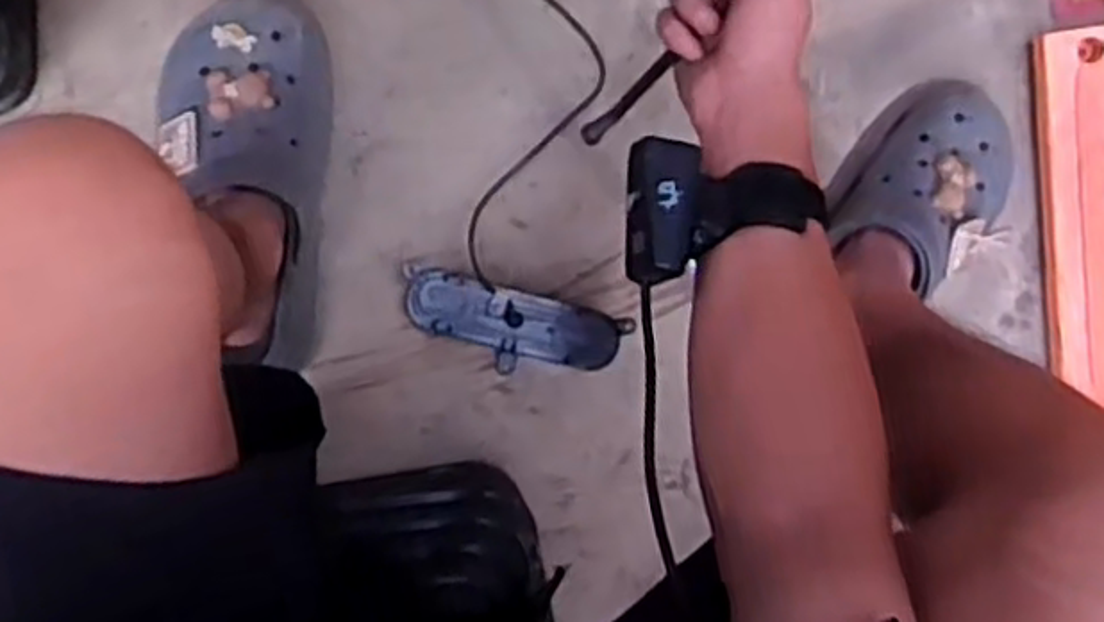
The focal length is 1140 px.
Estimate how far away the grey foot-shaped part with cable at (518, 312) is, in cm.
82.3
